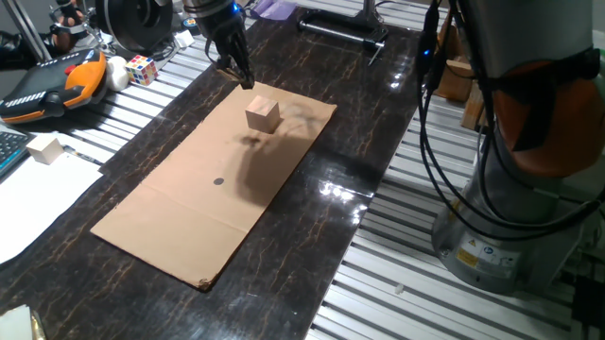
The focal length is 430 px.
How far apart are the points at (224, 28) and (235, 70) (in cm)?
7.5
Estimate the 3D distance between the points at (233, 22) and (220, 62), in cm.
7.0
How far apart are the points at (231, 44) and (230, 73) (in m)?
0.048
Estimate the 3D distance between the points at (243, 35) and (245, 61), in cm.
4.9
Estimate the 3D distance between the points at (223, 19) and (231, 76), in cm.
11.2
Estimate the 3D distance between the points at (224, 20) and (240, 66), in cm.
9.9
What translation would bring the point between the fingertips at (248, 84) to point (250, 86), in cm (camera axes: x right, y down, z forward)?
0.7, 0.6, -1.3
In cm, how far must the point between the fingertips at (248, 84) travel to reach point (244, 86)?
2.1
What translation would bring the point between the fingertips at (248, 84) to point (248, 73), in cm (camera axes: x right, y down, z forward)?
0.2, -1.9, -1.4
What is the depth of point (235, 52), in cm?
76.3
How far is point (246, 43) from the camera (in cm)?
81.5
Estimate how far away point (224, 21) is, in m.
0.706
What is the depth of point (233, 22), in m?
0.717
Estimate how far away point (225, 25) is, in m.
0.712
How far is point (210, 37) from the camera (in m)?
0.725
